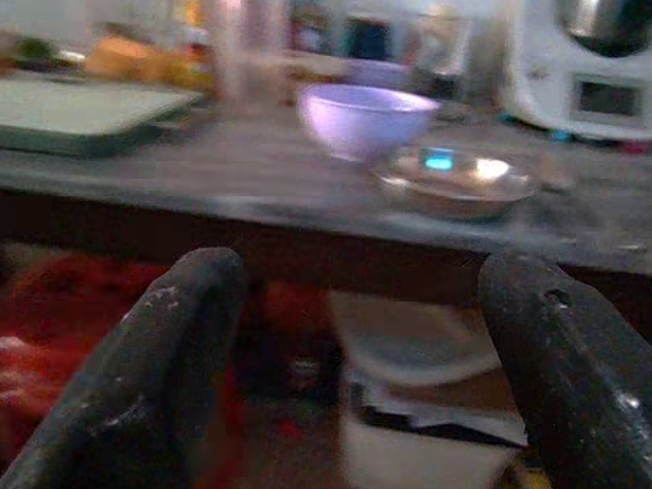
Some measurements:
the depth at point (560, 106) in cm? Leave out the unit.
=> 67.1
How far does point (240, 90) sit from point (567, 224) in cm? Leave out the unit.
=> 45.6
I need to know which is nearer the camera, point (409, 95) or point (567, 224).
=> point (567, 224)
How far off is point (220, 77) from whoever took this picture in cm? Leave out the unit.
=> 63.4
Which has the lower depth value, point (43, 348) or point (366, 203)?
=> point (366, 203)
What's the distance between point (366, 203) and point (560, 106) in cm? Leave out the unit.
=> 47.9
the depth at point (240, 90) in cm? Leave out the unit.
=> 62.3
